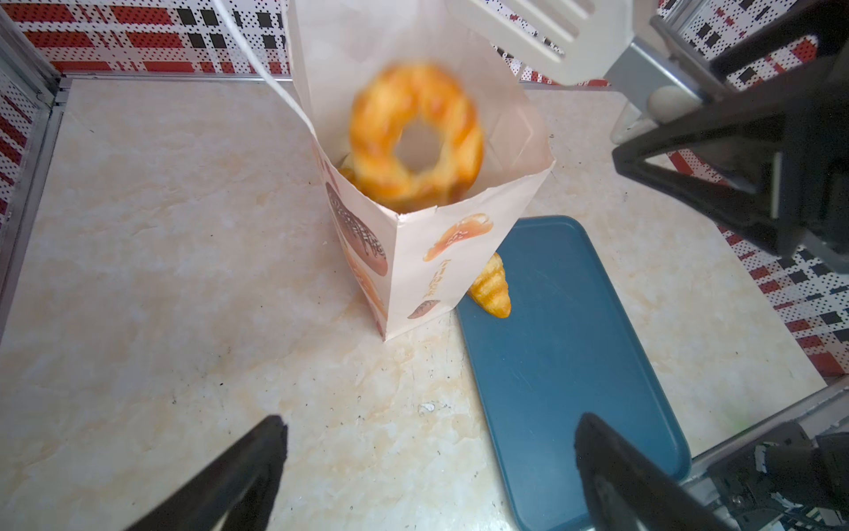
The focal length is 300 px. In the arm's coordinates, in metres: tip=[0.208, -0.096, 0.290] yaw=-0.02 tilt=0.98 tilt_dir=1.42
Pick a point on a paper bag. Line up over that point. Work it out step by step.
Paper bag: at (417, 257)
Spot straight below the gripper: (382, 437)
Offset right in the image ≈ 0.006 m
Offset up in the image ≈ 0.100 m
Image right, in the arm's axes = (cos(yaw), sin(yaw)) = (cos(-0.02), sin(-0.02)) = (1.000, -0.020)
Image up, in the arm's axes = (-sin(yaw), cos(yaw)) = (0.020, 1.000)
Move = offset right * image right + offset up * image up = 0.006 * (1.000, -0.020) + 0.100 * (0.020, 1.000) = (0.008, 0.100) m
Target = tip + move = (0.208, -0.096) + (0.008, 0.100) = (0.216, 0.004) m
Length of the move = sqrt(0.008^2 + 0.100^2) = 0.100 m
Lined up already (within 0.02 m)? 0.100 >= 0.02, so no
